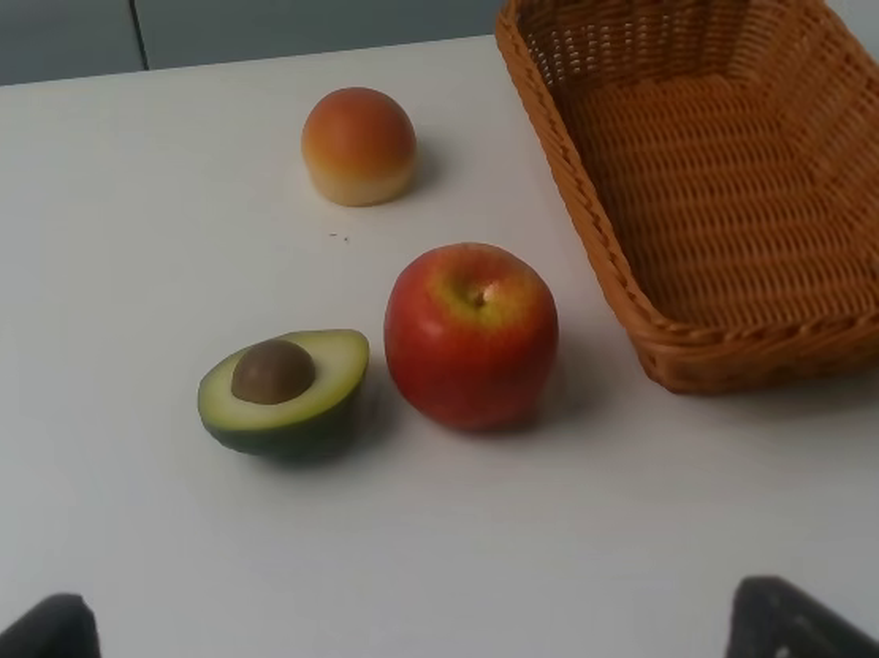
To move the view from the red apple over to the halved avocado, should the frame pan left or right? -> left
Suppose the halved avocado and the red apple swapped positions. From the camera's view, which side of the halved avocado would the red apple sit on, left or right? -> left
